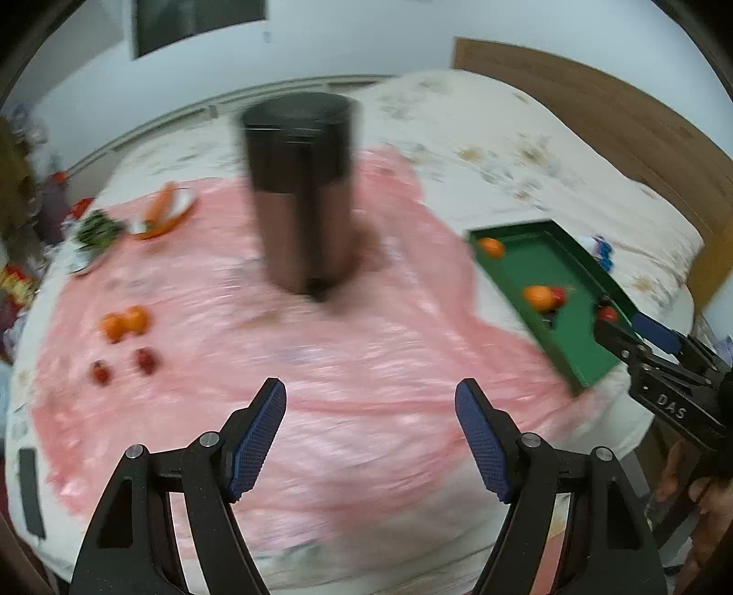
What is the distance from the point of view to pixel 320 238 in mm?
242

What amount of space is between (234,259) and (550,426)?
46.8cm

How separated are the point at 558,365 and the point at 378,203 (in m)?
0.350

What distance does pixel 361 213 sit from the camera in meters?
0.429

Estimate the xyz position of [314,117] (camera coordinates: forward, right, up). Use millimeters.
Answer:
(196, -46, 162)

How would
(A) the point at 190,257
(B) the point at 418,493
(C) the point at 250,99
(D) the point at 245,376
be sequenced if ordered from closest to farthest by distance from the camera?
(B) the point at 418,493, (D) the point at 245,376, (A) the point at 190,257, (C) the point at 250,99

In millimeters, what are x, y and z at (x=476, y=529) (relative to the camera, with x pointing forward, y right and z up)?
(187, 101, -206)

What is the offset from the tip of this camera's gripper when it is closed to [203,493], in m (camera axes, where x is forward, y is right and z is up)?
(-0.081, -0.041, -0.011)

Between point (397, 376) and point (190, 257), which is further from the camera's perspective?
point (190, 257)

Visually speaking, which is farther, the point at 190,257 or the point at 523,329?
the point at 190,257

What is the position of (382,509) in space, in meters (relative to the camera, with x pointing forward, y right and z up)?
(0.193, 0.012, -0.169)

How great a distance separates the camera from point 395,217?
0.401m

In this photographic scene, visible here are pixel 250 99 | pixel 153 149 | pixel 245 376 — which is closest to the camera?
pixel 245 376

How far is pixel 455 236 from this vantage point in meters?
0.354

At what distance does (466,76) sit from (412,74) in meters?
0.293

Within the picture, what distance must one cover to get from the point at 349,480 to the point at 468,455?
109 mm

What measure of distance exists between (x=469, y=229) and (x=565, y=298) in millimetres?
187

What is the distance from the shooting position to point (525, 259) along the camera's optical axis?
16.56 inches

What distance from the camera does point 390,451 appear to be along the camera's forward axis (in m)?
0.223

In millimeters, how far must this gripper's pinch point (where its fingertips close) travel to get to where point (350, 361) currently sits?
158

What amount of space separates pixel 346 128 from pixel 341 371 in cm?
23.9

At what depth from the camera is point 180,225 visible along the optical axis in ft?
1.496

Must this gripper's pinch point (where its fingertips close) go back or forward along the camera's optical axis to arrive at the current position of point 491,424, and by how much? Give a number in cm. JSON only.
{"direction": "back", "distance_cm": 5.1}

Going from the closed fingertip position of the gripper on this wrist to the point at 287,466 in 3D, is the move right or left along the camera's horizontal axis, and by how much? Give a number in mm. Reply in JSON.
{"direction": "left", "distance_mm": 70}

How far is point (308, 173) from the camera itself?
189 mm

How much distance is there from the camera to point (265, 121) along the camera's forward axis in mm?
200

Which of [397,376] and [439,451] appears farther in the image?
[397,376]
